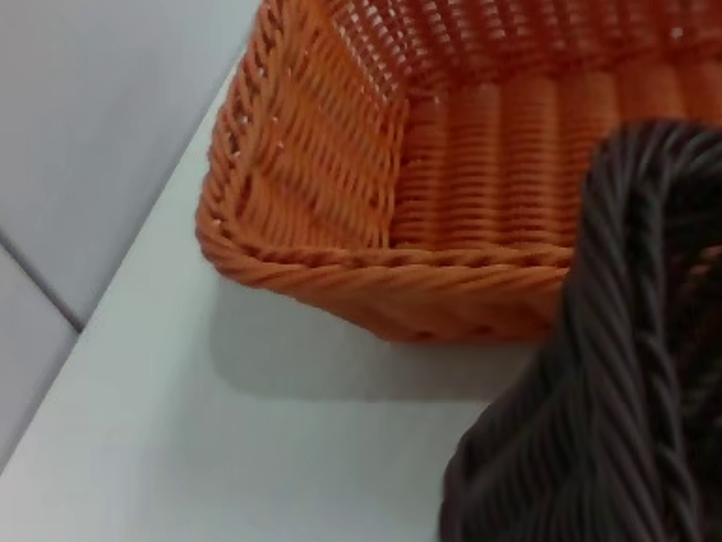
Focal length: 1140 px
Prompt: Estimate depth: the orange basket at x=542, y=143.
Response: 18.9 in

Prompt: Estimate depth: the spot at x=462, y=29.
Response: 19.8 in

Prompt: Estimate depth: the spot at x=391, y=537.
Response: 15.4 in

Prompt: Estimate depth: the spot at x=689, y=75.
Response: 18.9 in

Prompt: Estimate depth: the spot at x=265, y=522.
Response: 16.2 in

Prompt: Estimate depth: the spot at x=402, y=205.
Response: 19.1 in

